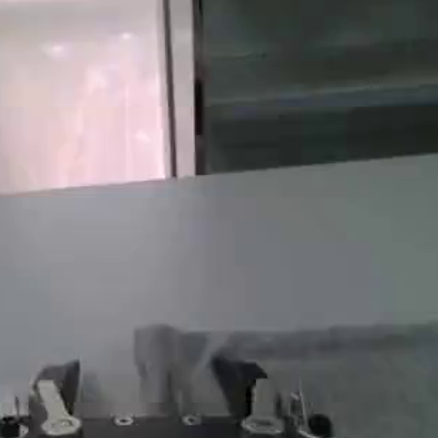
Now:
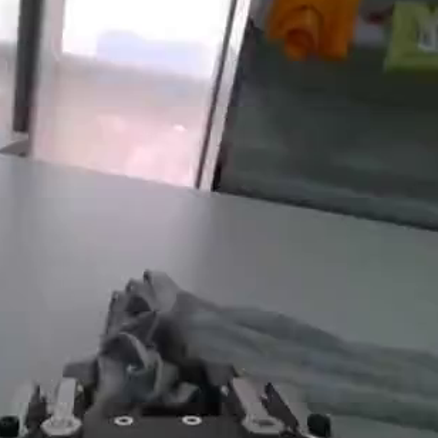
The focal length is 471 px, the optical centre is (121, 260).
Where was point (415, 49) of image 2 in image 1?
out of view
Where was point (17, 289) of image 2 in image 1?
out of view
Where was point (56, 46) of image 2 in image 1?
out of view
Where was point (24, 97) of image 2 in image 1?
out of view
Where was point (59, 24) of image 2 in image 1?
out of view
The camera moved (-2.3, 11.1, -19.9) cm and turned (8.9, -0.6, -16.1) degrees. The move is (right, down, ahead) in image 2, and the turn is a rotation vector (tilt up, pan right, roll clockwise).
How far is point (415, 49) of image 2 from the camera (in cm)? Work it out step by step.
Same point in image 1: out of view, so can't triangulate
Estimated depth ≈ 100.1 cm
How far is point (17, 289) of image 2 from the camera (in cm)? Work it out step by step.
Same point in image 1: out of view, so can't triangulate
Estimated depth ≈ 30.0 cm
